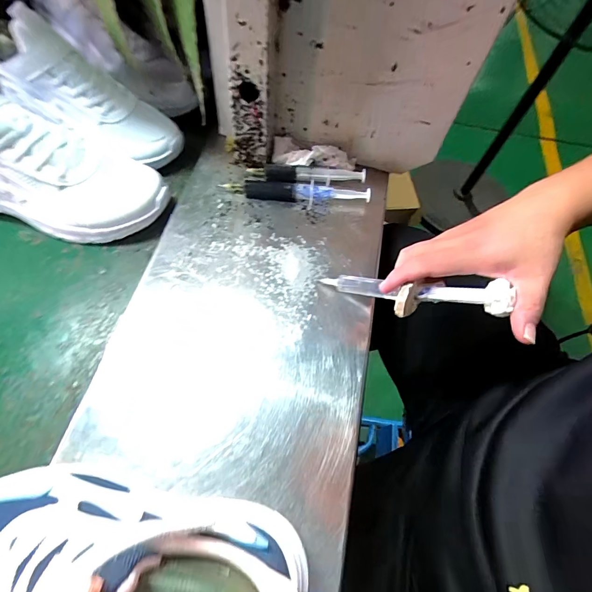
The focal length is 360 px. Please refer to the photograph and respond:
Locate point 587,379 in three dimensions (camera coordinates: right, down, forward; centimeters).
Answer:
(19.2, 5.5, 23.6)

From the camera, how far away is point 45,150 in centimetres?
36.2

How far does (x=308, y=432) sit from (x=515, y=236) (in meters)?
0.237

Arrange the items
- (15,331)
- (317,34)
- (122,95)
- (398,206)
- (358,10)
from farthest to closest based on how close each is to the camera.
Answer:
(398,206) > (122,95) > (15,331) > (317,34) > (358,10)

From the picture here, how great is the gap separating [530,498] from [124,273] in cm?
41.2

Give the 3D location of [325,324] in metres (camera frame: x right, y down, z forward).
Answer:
(0.030, 0.029, 0.359)

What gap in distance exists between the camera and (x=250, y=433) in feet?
1.005

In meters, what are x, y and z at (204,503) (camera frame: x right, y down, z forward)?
(-0.063, 0.143, 0.246)

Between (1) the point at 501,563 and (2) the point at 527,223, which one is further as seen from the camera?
(2) the point at 527,223

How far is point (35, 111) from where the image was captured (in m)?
0.437

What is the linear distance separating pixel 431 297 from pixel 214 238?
0.232 metres

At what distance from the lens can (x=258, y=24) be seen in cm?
30.7

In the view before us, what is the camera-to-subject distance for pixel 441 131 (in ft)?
1.301

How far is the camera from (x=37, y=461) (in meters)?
0.307

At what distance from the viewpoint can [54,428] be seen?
32.1cm

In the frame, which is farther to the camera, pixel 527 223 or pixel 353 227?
pixel 353 227

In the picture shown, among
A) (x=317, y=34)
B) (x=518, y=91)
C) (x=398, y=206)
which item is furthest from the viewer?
(x=518, y=91)

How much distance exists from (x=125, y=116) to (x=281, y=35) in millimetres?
212

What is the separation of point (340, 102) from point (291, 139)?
0.079 m

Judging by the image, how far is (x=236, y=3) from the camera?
29.2cm

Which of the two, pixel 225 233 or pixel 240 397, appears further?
pixel 225 233

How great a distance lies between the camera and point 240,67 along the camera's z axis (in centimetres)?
34.2

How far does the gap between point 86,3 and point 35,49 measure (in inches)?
4.41
